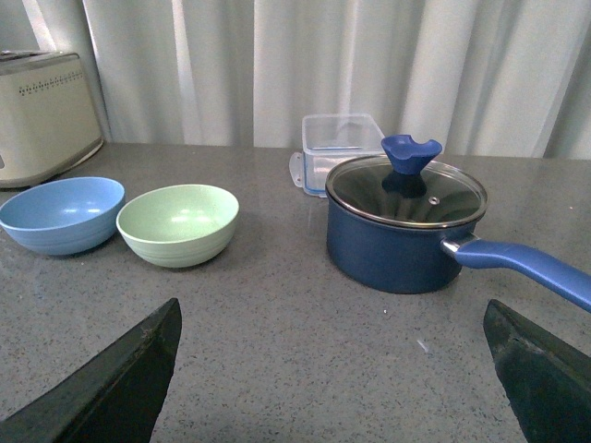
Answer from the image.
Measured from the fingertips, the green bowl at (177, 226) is 0.405 m away.
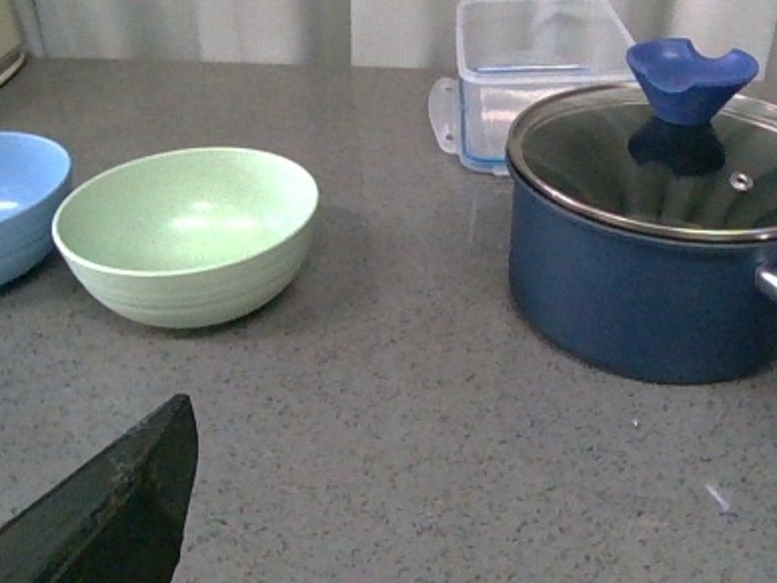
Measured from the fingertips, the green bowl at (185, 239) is 0.406 m away.
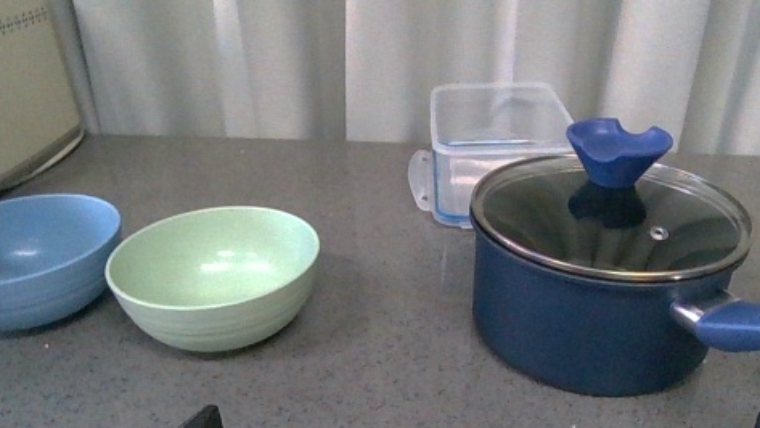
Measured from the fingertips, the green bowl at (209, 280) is 0.406 m away.
